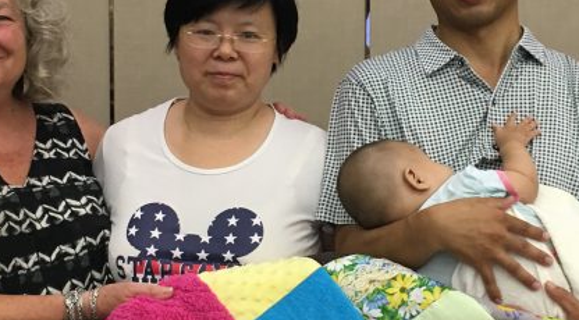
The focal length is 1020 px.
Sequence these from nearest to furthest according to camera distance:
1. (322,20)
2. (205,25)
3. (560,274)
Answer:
1. (560,274)
2. (205,25)
3. (322,20)

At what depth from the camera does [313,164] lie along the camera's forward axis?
6.94 ft

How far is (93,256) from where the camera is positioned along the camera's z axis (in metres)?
2.08

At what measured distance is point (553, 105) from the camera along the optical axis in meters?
2.05

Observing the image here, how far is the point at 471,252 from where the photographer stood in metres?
1.77

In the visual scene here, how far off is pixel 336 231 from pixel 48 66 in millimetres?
721

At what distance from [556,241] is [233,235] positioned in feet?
2.05

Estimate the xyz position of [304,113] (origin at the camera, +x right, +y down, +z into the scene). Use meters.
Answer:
(0.05, -0.15, 3.36)

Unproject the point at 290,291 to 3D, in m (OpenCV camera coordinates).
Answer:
(0.00, 0.23, 1.77)

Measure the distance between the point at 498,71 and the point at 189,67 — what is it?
647 mm

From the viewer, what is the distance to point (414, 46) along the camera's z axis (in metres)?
2.18

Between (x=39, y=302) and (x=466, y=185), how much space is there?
83 centimetres

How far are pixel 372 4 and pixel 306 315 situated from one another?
1.76 m

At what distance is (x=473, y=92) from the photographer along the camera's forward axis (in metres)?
2.09

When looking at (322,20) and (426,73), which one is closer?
(426,73)

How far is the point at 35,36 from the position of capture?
7.16 feet

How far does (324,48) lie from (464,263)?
1614mm

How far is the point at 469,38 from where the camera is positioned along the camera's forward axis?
214 centimetres

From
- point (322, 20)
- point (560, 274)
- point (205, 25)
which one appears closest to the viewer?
point (560, 274)

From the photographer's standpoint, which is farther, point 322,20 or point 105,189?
point 322,20

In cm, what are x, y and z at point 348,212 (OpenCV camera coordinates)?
(12, 10, 200)

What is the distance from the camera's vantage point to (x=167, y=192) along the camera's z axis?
6.75 ft

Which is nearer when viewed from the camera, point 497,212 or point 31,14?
point 497,212
